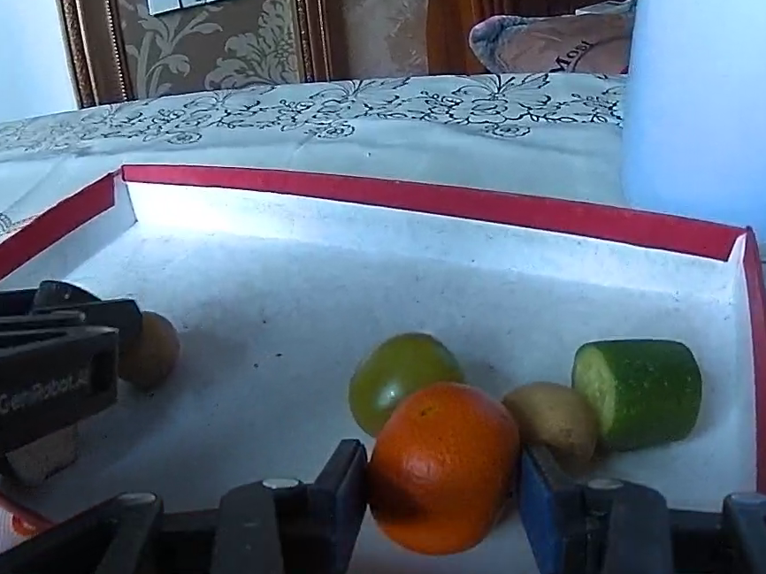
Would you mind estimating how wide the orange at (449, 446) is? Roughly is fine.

Around 0.03 metres across.

